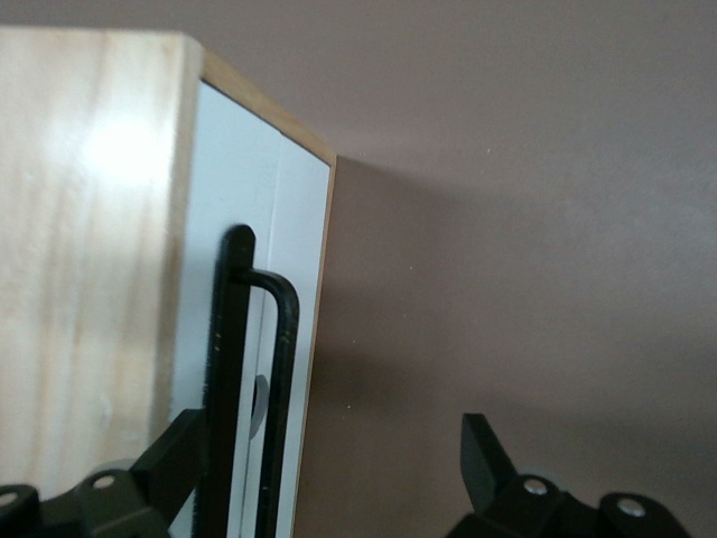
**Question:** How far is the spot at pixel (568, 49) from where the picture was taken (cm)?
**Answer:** ~31.4 cm

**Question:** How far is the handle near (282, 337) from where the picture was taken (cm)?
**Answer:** ~19.7 cm

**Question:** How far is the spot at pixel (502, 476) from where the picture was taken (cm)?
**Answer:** ~11.5 cm

